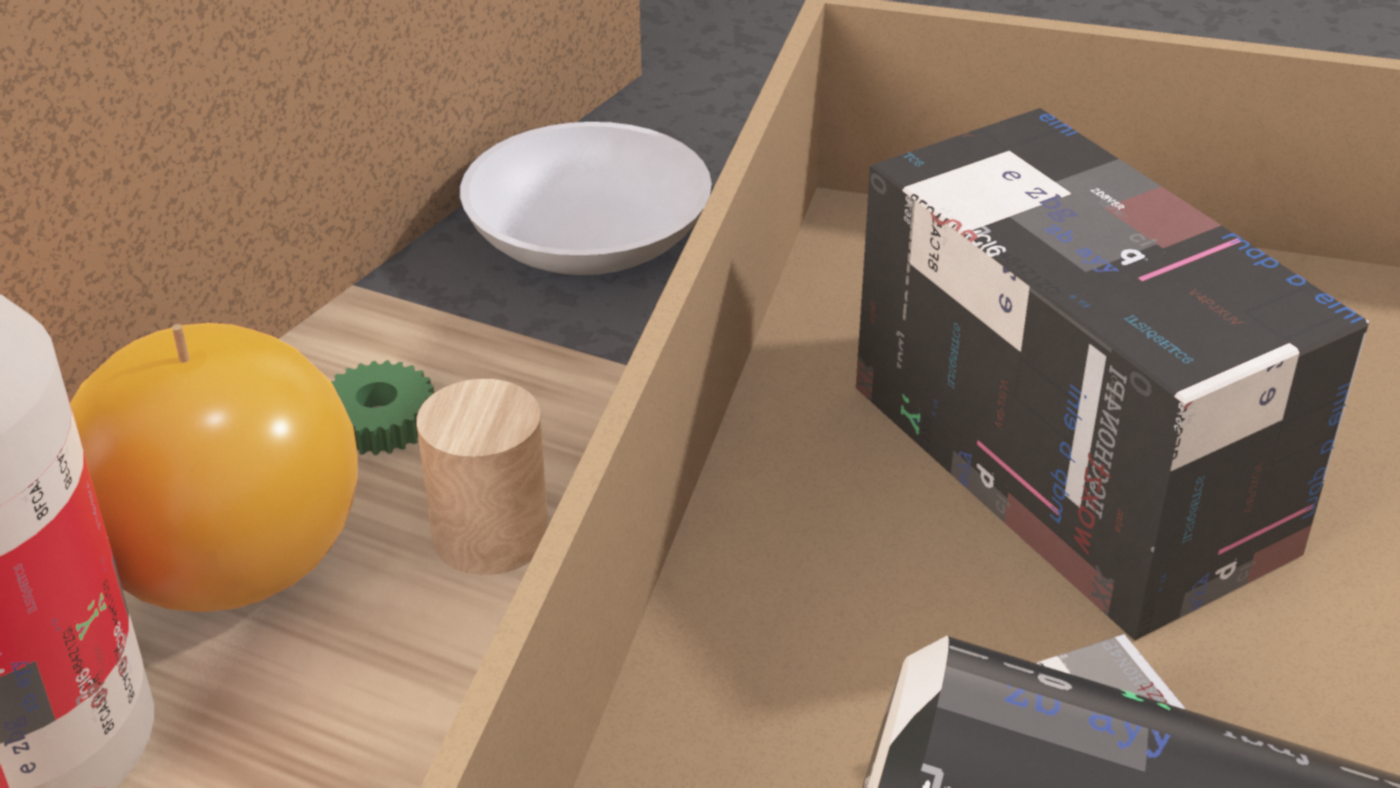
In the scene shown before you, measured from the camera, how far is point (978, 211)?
1.586ft

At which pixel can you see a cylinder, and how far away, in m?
(483, 475), 0.472 m

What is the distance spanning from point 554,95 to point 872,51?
129 millimetres

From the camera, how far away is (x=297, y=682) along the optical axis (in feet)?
1.52

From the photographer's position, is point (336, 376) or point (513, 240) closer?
point (336, 376)

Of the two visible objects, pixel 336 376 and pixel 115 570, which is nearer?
pixel 115 570

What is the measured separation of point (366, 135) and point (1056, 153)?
22.3cm

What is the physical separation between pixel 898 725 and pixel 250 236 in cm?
30.9

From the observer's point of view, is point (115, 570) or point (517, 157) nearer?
point (115, 570)

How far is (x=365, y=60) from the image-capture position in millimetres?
570

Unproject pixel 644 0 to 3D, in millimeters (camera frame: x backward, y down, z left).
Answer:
(-772, -169, 24)

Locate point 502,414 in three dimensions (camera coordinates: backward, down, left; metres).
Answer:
(-0.481, 0.005, 0.053)

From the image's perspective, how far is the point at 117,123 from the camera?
0.49 m

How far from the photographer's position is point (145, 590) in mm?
455

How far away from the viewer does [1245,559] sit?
0.48 m

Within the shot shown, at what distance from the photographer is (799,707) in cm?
45.2

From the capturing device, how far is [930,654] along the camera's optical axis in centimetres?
33.4

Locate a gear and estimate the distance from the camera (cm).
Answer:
(388, 393), 54.9 cm

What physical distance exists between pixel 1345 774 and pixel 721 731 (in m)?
0.17
